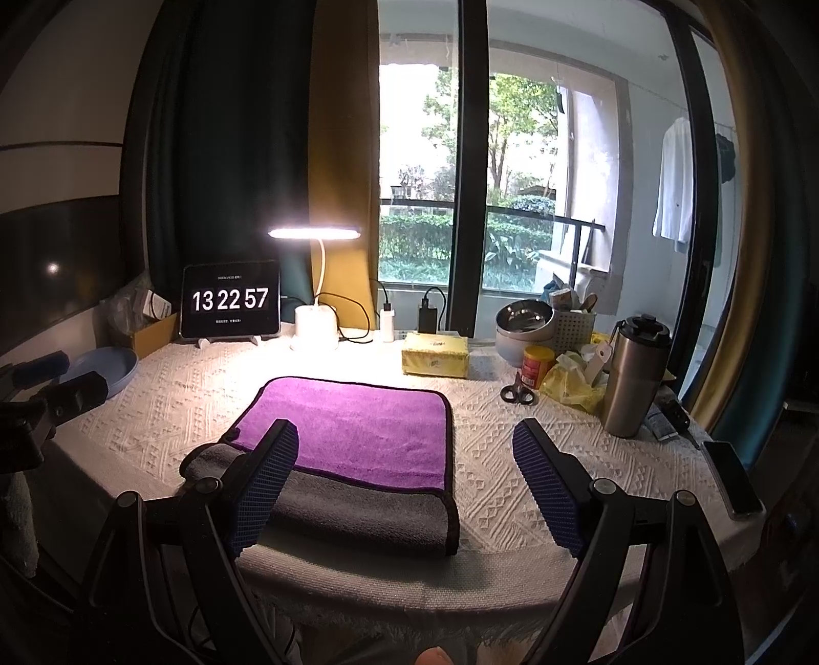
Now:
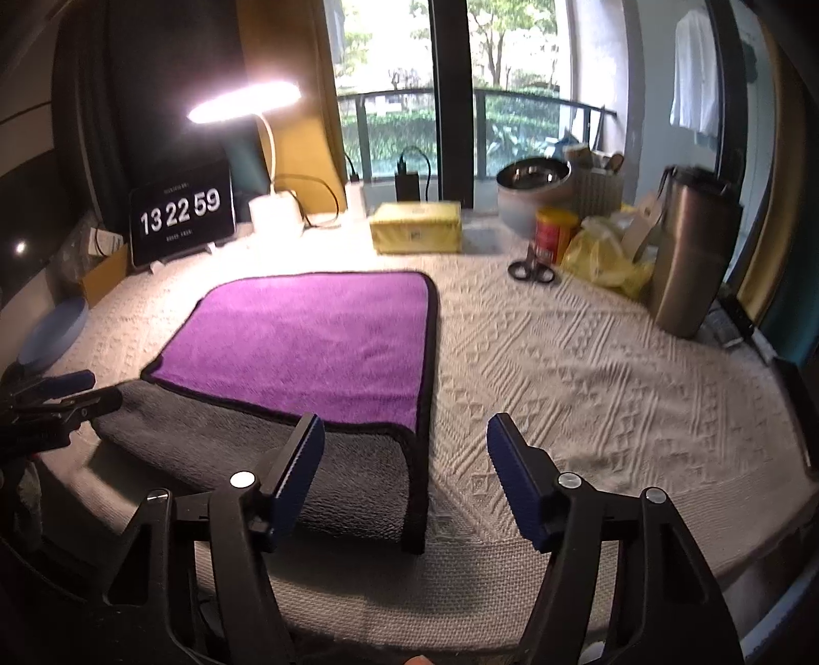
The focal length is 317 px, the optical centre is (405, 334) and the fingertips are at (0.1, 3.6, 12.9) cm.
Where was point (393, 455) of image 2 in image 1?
[436, 504]
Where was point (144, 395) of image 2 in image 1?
[233, 456]
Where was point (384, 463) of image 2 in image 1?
[431, 509]
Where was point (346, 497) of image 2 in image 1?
[412, 526]
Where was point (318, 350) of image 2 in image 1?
[374, 443]
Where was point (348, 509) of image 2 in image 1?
[414, 531]
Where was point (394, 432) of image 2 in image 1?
[435, 492]
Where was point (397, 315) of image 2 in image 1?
[425, 424]
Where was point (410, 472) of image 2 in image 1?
[448, 512]
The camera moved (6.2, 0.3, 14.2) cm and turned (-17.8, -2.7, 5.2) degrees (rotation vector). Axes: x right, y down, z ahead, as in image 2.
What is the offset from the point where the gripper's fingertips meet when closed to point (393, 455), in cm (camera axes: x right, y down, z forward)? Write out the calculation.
In image 1: (436, 504)
Lens distortion: too large to triangulate
Depth ~ 16.8 cm
Right of the camera ~ -0.7 cm
Down from the camera ~ 6.8 cm
Offset = (right, down, depth) - fingertips = (-0.7, 6.8, 16.8) - (0.1, 3.6, 12.9) = (-0.8, 3.2, 3.9) cm
Between the fingers? no
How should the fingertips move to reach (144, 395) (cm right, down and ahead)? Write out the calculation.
In image 1: (233, 456)
Lens distortion: too large to triangulate
Depth ~ 20.4 cm
Right of the camera ~ -23.1 cm
Down from the camera ~ 5.4 cm
Offset = (right, down, depth) - fingertips = (-23.1, 5.4, 20.4) - (0.1, 3.6, 12.9) = (-23.2, 1.8, 7.5) cm
Between the fingers? no
